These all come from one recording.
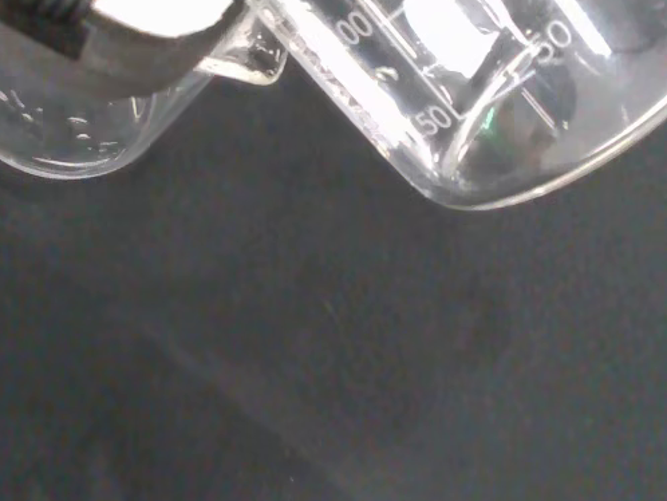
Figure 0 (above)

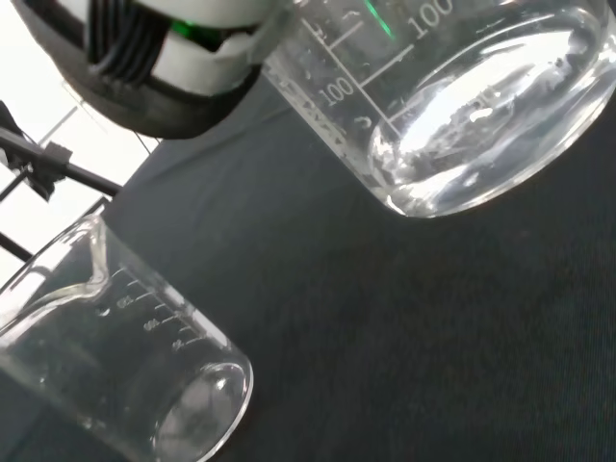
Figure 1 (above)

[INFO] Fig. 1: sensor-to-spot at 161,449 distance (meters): 0.246
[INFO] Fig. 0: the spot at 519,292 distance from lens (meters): 0.325
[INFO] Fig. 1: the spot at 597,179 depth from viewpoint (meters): 0.226
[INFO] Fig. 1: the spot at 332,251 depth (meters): 0.305
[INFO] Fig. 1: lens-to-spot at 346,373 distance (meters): 0.231
